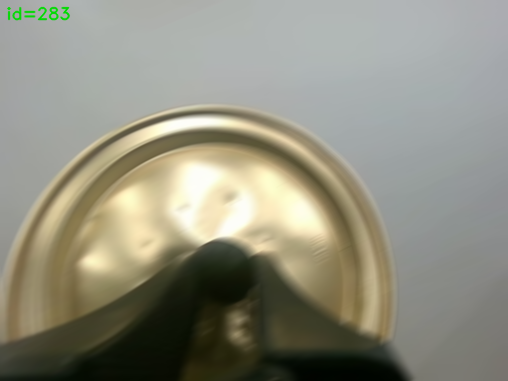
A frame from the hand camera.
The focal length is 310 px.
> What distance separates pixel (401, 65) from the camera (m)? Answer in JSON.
{"value_m": 0.376}
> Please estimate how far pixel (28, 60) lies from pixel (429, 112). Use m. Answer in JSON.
{"value_m": 0.472}
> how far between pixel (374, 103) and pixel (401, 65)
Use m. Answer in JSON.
{"value_m": 0.058}
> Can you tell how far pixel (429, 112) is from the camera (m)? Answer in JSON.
{"value_m": 0.380}
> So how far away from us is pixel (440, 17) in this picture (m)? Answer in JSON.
{"value_m": 0.379}
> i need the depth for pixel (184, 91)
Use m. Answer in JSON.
{"value_m": 0.354}
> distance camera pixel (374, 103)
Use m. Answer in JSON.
{"value_m": 0.374}
